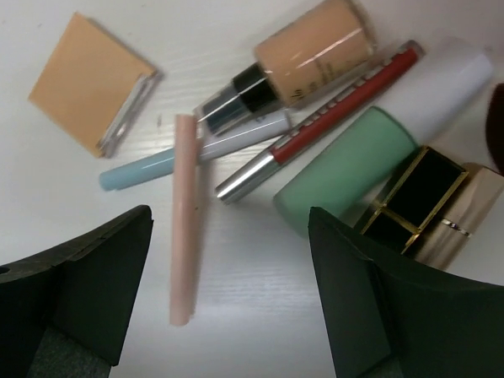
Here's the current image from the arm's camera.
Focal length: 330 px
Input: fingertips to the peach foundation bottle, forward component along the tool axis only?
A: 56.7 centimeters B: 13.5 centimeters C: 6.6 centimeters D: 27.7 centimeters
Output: C: 6.6 centimeters
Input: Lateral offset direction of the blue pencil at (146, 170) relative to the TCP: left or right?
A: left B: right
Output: A: left
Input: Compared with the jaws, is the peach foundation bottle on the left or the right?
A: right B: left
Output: A: right
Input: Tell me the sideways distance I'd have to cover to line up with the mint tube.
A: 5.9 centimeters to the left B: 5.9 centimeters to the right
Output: B: 5.9 centimeters to the right
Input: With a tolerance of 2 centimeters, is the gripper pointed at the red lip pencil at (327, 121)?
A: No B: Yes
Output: A: No
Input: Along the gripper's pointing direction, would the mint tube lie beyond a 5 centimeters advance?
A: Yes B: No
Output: B: No
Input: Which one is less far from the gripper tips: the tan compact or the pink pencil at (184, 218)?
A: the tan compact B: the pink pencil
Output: B: the pink pencil
